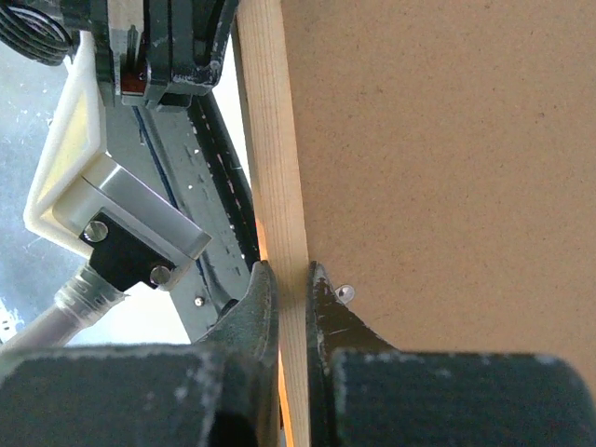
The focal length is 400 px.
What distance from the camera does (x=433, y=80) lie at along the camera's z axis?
0.168 m

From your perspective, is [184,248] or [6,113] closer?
[184,248]

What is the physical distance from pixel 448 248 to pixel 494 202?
0.101 feet

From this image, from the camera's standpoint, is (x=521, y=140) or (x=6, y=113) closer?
(x=521, y=140)

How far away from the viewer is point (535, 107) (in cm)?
18.4

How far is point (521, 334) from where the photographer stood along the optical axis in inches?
7.69

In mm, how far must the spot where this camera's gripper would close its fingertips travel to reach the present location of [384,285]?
44

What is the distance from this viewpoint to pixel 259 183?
0.412ft

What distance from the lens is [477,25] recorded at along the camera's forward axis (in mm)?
172

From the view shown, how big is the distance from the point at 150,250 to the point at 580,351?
0.220 metres

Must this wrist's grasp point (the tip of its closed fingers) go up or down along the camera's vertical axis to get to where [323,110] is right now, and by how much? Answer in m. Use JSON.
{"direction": "up", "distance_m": 0.061}

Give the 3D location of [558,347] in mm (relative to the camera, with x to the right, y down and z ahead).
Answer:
(133, 64, 203)

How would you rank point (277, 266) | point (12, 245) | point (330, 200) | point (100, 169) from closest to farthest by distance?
point (100, 169), point (277, 266), point (330, 200), point (12, 245)

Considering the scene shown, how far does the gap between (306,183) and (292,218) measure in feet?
0.094

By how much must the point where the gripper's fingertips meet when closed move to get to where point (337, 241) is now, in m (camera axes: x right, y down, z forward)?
(0.017, -0.010, 0.013)

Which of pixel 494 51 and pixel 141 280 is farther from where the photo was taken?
pixel 494 51

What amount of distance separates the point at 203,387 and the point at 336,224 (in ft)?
0.432

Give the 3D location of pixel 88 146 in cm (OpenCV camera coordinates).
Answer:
(-5.6, -2.0, 10.6)

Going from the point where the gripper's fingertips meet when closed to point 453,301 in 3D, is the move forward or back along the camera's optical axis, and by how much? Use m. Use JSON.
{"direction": "forward", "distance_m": 0.033}

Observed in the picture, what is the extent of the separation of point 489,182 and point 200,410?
0.179 meters

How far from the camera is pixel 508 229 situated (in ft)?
0.609

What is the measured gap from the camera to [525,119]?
183 millimetres

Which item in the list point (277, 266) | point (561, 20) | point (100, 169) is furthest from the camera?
point (561, 20)

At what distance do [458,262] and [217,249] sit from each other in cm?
29.5

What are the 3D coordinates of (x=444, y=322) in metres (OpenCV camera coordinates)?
(0.067, 0.046, 0.183)

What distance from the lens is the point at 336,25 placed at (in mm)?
154

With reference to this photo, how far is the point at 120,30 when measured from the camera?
3.75 inches
